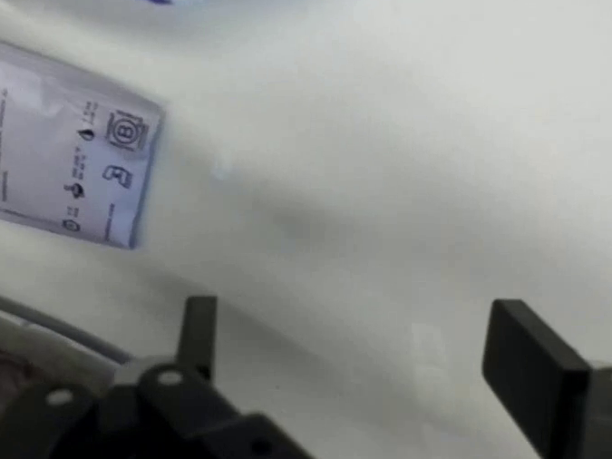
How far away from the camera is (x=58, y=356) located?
0.732 feet

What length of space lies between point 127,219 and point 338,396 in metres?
0.113

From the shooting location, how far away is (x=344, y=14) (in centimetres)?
18.8

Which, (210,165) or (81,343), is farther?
(81,343)

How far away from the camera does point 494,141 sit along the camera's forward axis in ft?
0.677

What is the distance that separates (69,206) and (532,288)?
160 mm

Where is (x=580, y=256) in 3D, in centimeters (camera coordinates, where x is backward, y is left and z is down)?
(-22.7, -8.8, 0.9)

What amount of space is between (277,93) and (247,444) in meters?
0.130

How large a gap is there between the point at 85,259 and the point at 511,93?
0.502 ft

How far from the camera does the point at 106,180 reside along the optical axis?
217 mm

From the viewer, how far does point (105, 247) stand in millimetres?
236

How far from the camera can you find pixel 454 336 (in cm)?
24.9

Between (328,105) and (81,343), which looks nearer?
(328,105)

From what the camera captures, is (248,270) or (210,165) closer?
(210,165)

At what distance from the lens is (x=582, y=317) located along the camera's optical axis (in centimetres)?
24.0

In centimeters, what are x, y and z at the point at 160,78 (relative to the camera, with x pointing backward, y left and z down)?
(-20.0, 4.4, -4.6)

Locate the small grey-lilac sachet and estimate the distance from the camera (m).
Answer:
(33,138), 0.209 m

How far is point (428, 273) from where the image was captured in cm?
23.5
